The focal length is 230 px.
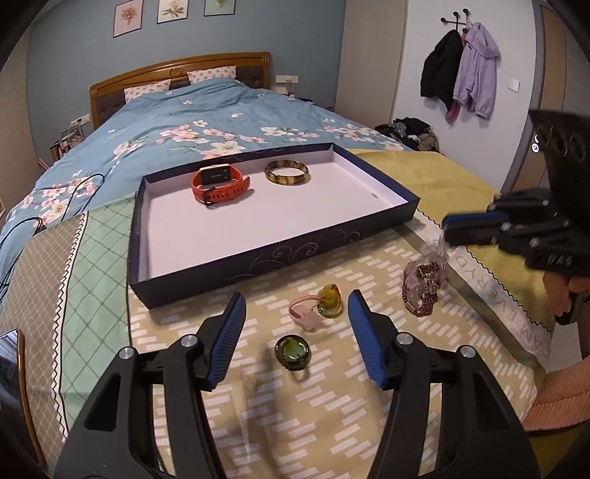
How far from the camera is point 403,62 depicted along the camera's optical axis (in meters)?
1.373

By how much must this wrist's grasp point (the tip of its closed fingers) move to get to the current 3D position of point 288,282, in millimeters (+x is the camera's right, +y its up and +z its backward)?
(-6, -1, -49)

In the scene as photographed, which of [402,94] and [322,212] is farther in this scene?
[402,94]

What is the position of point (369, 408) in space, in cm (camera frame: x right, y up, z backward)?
(4.5, -10.5, -10.6)

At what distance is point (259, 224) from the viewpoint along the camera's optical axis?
22.9 cm

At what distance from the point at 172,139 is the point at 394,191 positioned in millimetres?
609

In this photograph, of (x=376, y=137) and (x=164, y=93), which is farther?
(x=164, y=93)

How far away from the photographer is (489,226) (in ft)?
0.387

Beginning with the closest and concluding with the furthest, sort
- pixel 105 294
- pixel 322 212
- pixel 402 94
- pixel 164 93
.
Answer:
1. pixel 105 294
2. pixel 322 212
3. pixel 164 93
4. pixel 402 94

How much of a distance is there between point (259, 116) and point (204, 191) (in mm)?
945

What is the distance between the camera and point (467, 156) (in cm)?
122.5

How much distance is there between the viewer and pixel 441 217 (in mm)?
270

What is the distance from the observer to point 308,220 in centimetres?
24.0

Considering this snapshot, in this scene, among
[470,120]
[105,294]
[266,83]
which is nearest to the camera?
[105,294]

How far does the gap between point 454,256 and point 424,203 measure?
109 mm

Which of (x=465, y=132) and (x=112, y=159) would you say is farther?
(x=465, y=132)

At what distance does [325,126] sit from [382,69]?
1.466 metres

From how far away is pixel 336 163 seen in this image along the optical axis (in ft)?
1.183

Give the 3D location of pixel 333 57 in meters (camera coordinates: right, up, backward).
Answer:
(0.419, 2.068, -1.967)

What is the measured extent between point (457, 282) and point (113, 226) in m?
0.392

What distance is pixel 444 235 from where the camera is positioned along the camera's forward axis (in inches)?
5.63

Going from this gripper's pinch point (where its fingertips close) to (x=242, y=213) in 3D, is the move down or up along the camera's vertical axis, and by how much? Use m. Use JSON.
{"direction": "up", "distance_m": 0.061}

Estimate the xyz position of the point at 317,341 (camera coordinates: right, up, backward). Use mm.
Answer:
(14, -70, -143)

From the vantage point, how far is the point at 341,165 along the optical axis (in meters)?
0.351

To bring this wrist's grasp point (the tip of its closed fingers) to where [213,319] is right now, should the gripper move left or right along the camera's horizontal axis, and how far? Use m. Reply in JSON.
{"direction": "left", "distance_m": 0.036}

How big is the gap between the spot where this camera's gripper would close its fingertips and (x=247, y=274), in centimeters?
5.7

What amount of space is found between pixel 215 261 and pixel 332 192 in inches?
7.45
